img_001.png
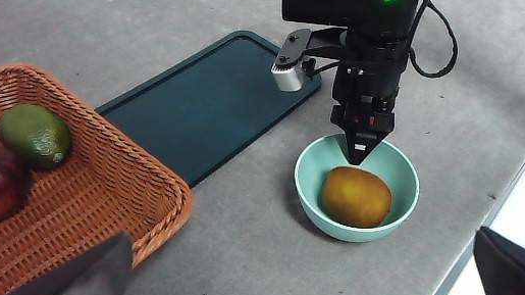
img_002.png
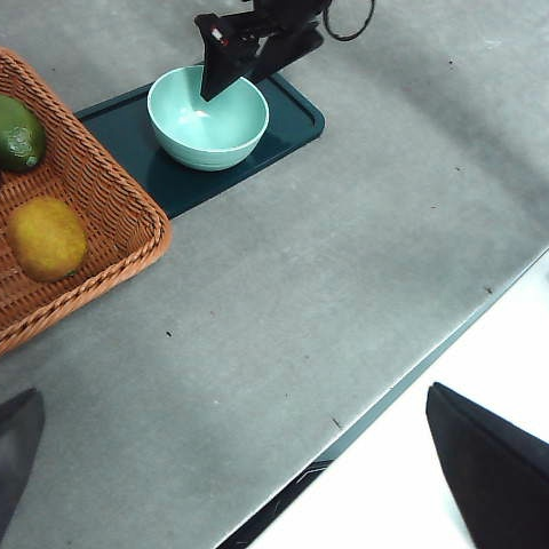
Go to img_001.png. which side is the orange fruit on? right
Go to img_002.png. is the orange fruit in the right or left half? left
